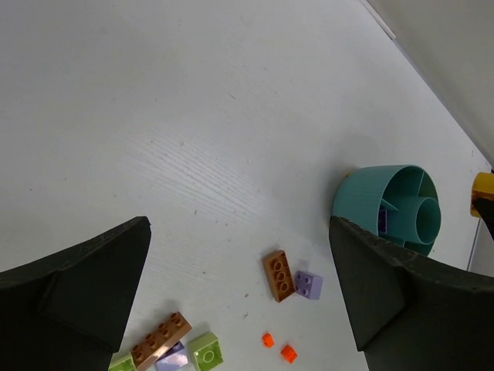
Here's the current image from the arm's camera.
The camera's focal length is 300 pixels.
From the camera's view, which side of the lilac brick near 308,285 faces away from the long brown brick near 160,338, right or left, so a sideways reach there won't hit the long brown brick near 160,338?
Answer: Right.
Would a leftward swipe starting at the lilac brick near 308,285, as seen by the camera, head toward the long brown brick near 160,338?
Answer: Yes.
